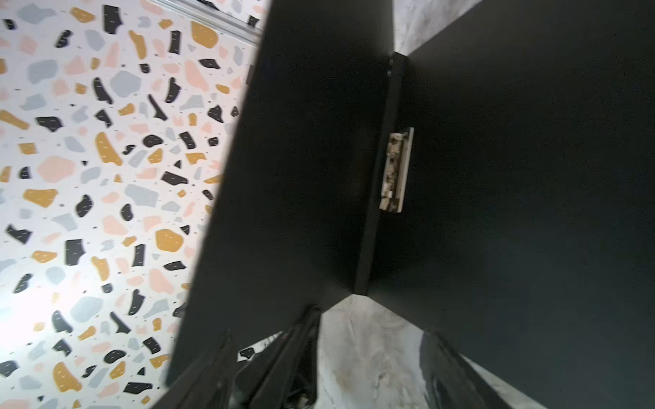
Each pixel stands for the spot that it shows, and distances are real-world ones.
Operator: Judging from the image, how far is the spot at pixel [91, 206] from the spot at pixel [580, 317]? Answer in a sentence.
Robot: The straight-line distance between the spot at pixel [91, 206] and the spot at pixel [580, 317] is 32.3in.
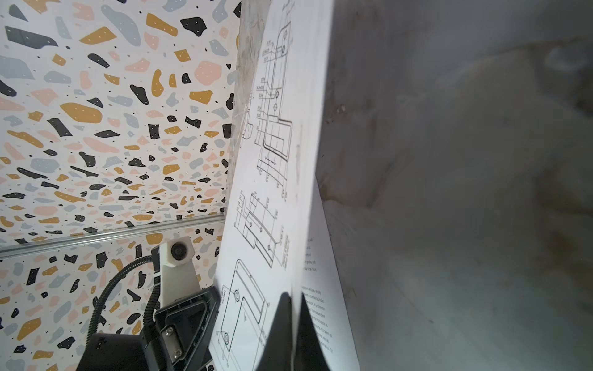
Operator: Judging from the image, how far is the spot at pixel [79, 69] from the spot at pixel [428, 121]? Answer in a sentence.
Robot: The straight-line distance between the spot at pixel [79, 69] and the spot at pixel [428, 121] is 23.5in.
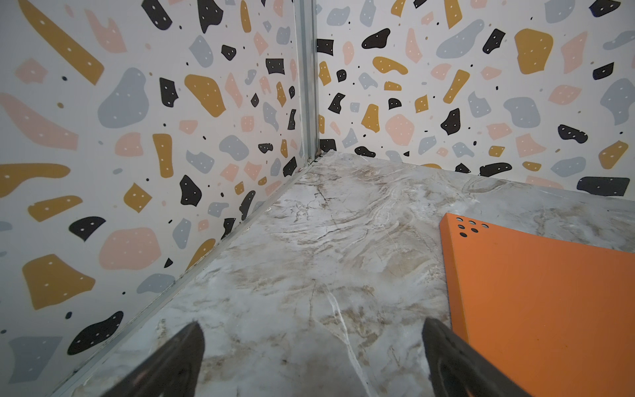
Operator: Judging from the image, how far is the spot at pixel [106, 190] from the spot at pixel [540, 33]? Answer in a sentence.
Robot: The straight-line distance between the spot at pixel [106, 190] and the spot at pixel [540, 33] is 23.0in.
